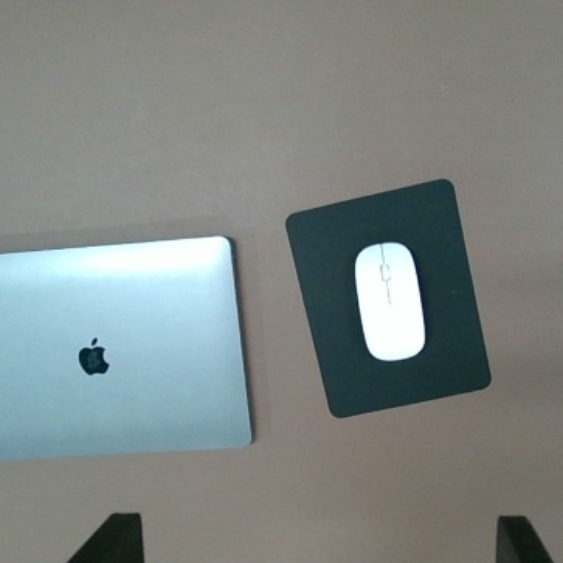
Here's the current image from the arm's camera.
am I lined up on the mouse seen at (388,290) to within 1.2 inches
Reply YES or NO.
Answer:
NO.
Distance the end effector must still advance to come level with the mouse seen at (388,290)? Give it in inches.
Answer:
15.9 inches.
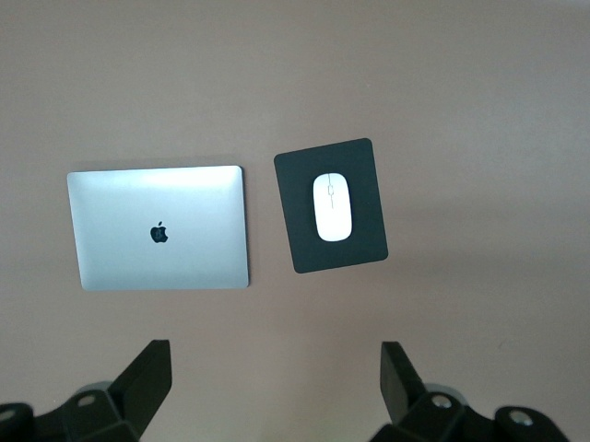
Distance the end effector must still advance to come level with the white mouse seen at (330,186)? Give it in inches.
Answer:
16.6 inches.
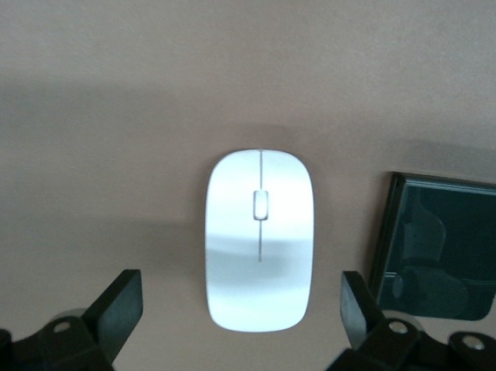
Distance the end effector must still advance to come level with the mouse seen at (258,198)? Give it in inches.
Answer:
0.5 inches.
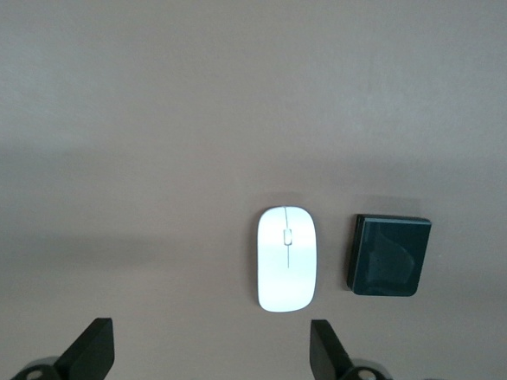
Distance the end effector must still advance to come level with the mouse seen at (286,237)? Give it in inches.
Answer:
6.1 inches.
